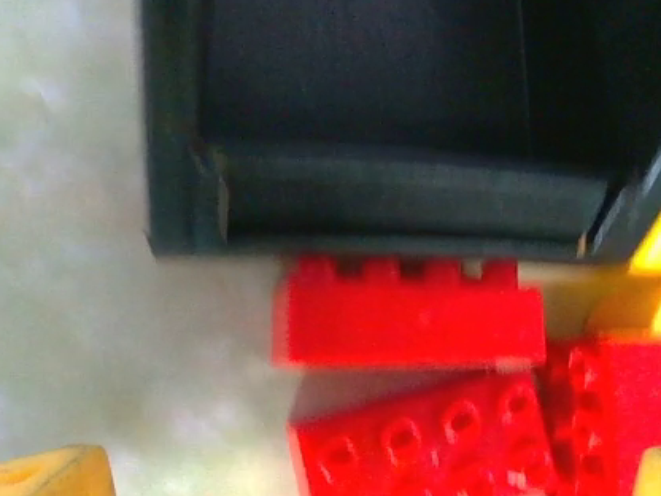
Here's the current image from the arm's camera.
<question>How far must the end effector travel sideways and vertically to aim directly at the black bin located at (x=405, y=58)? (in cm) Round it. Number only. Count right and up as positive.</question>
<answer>(+1, +3)</answer>
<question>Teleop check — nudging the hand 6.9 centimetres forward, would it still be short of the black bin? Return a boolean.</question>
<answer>True</answer>
